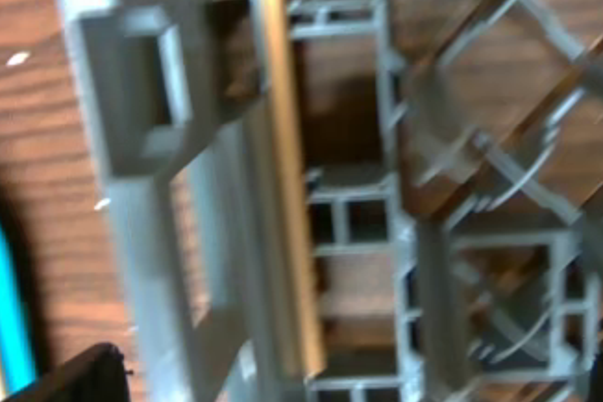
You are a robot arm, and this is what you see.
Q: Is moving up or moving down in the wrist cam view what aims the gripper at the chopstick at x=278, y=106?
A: up
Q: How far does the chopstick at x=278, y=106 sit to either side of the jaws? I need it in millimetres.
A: 23 to the left
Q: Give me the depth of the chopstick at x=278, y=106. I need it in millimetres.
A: 178
